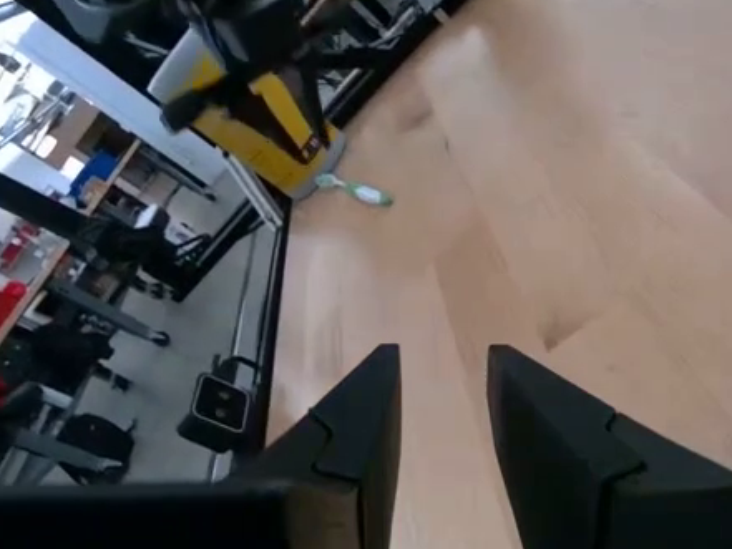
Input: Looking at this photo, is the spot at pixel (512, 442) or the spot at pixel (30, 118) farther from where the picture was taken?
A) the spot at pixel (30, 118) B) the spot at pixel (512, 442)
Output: A
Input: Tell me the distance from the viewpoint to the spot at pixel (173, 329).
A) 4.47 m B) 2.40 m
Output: A
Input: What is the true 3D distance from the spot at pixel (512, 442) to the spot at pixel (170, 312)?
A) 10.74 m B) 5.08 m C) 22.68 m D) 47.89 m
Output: B
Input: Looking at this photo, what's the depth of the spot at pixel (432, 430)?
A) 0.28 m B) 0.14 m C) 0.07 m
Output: A
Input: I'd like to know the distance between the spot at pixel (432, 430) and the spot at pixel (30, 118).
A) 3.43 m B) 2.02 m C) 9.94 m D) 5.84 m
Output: D
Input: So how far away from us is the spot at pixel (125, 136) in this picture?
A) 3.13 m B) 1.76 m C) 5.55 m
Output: C
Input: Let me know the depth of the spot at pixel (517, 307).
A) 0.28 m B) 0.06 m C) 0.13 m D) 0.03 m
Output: A
